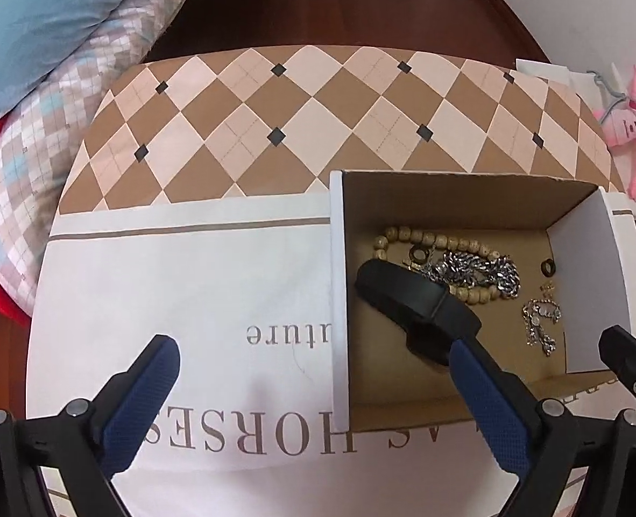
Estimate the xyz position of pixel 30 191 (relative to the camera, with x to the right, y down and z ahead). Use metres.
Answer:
(-0.295, -0.064, 0.238)

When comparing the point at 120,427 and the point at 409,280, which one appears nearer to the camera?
the point at 120,427

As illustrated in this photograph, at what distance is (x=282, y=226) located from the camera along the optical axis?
0.738ft

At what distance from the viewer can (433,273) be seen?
20.6cm

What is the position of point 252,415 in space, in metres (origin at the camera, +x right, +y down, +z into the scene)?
(-0.040, 0.098, 0.186)

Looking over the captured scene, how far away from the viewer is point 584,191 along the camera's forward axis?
161 millimetres

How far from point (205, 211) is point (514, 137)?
0.895ft

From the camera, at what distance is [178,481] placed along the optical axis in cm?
16.9

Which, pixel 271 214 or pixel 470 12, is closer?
pixel 271 214

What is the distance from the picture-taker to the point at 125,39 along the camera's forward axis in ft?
1.080

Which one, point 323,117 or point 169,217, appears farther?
point 323,117

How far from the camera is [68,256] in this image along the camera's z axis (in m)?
0.219

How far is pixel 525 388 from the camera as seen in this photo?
75mm

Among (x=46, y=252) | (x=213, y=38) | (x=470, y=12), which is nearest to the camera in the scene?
(x=46, y=252)

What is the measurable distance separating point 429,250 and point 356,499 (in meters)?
0.171

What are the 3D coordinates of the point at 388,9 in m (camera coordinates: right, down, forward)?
(0.281, -0.958, 0.995)

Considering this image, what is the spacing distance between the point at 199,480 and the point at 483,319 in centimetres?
21.6

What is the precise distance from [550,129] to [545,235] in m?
0.128

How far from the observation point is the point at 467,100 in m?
0.260

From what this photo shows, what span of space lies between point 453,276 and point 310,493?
0.167 meters

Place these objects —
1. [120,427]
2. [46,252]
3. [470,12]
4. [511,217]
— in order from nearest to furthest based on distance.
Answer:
[120,427]
[511,217]
[46,252]
[470,12]

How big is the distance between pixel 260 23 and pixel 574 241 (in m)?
1.210

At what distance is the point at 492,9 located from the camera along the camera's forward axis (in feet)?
3.402
